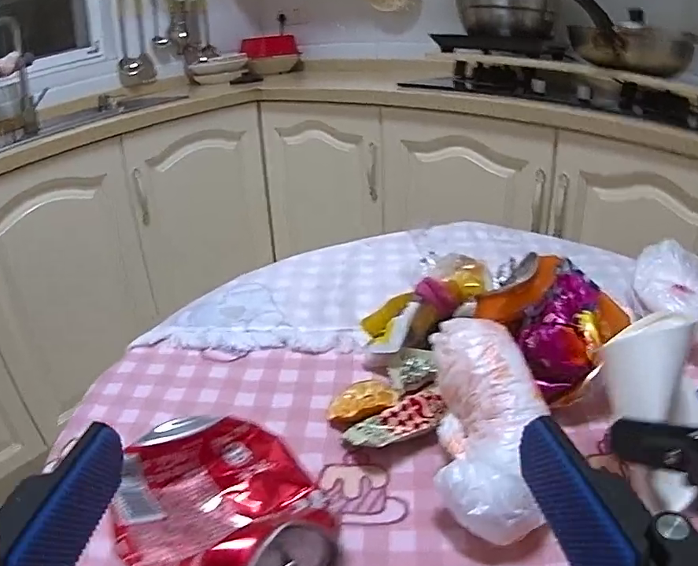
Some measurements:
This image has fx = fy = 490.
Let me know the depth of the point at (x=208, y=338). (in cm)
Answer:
approximately 34.9 cm
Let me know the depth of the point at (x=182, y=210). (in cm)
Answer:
approximately 118.3 cm
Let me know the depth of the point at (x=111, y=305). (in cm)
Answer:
approximately 108.0 cm
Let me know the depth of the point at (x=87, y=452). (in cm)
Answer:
approximately 9.3 cm
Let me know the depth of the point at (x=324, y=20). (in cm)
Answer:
approximately 167.4 cm
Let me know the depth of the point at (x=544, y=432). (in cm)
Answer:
approximately 10.6 cm
